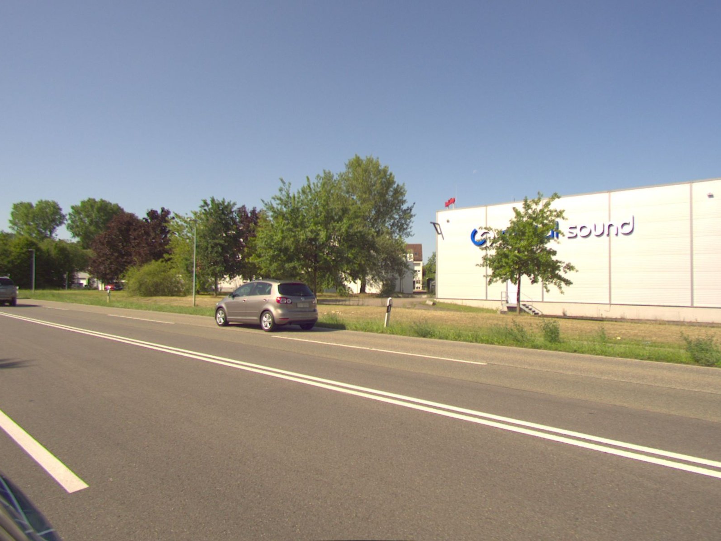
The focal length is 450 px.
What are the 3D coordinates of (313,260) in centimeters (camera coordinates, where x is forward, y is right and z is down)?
(3235, -337, -66)

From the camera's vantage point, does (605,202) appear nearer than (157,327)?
No

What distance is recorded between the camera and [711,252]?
29417 mm

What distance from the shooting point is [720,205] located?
29174mm

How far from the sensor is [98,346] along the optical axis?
9983 mm

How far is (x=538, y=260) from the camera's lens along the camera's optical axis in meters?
20.3

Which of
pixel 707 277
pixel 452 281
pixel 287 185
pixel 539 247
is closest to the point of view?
pixel 539 247

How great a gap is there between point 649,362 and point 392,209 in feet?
154

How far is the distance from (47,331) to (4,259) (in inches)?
3355

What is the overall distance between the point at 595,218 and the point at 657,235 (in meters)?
4.31

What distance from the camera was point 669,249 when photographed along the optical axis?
31.0m

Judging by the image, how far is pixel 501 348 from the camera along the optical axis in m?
10.6

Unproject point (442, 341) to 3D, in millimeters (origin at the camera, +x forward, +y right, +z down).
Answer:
(11936, 2184, 1843)

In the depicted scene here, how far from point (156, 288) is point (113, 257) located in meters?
23.1

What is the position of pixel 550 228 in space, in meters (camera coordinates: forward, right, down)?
(18.71, 7.94, -1.70)

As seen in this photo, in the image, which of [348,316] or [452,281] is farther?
[452,281]

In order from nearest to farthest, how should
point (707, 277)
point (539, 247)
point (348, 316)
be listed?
1. point (348, 316)
2. point (539, 247)
3. point (707, 277)

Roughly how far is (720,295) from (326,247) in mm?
25837

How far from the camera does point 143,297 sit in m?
39.2

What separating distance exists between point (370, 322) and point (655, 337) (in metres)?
8.44

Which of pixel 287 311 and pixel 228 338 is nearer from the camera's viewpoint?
pixel 228 338

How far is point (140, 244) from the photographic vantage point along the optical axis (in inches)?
2127

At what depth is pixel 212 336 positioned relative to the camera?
12323mm
